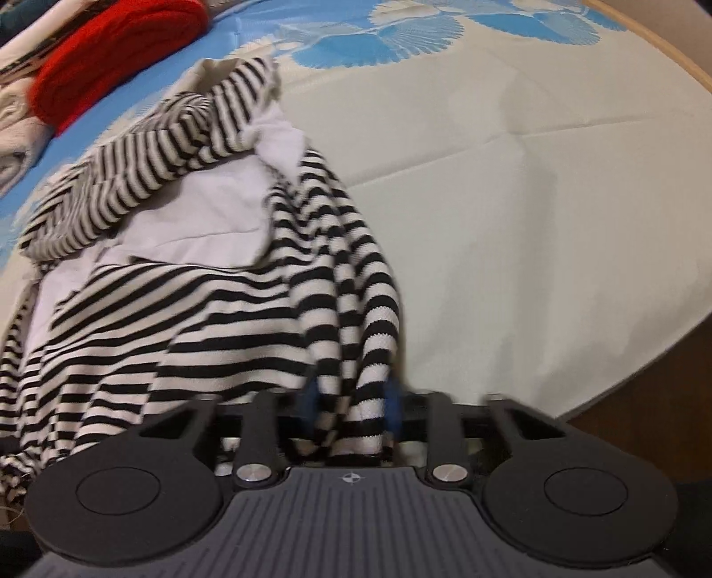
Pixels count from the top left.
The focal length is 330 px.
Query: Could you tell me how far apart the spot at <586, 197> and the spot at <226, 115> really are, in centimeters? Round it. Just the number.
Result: 34
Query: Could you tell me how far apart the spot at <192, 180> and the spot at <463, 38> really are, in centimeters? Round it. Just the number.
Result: 39
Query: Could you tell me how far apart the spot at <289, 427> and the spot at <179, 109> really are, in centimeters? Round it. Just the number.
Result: 36
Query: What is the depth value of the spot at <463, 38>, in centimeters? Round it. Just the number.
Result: 33
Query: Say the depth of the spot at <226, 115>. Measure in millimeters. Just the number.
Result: 292
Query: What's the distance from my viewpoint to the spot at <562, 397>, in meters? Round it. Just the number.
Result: 0.14
